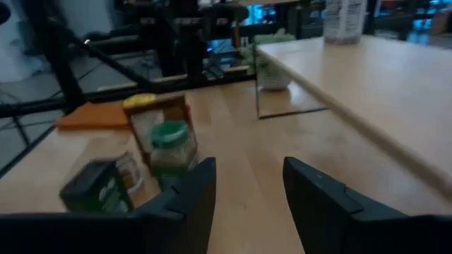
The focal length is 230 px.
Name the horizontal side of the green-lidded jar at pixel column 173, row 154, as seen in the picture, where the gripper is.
right

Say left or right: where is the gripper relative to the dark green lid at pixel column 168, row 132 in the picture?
right

